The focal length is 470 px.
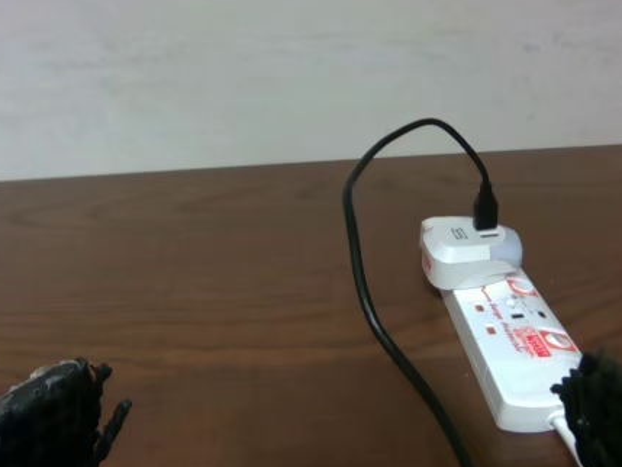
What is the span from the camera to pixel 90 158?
62.1cm

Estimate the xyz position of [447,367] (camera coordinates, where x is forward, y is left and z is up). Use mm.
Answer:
(308, -90, -89)

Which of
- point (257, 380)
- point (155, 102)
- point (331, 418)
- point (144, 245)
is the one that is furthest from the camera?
point (155, 102)

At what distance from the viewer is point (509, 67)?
0.574m

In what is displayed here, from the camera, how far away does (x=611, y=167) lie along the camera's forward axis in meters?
0.539

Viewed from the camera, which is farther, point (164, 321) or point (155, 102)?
point (155, 102)

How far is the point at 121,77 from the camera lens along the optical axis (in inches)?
22.45

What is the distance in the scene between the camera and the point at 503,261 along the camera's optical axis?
33.1 centimetres

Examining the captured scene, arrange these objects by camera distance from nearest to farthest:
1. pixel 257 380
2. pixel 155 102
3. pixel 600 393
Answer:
pixel 600 393
pixel 257 380
pixel 155 102

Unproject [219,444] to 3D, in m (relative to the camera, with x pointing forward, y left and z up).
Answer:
(0.277, 0.053, -0.124)

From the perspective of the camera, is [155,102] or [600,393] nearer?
[600,393]

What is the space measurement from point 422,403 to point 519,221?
9.61 inches

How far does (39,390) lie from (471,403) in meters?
0.260

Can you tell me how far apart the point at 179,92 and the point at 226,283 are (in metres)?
0.289

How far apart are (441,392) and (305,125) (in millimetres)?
404

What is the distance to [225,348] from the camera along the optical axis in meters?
0.345

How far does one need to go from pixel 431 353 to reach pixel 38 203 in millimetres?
515

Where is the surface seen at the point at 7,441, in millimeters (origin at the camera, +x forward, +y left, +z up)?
(72, 46, -31)

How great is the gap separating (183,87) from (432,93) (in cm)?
31.0

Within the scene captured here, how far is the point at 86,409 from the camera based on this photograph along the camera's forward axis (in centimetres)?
9.3

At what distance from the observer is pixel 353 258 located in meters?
0.418

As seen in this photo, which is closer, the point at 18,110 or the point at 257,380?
the point at 257,380

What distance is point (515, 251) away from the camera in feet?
1.088
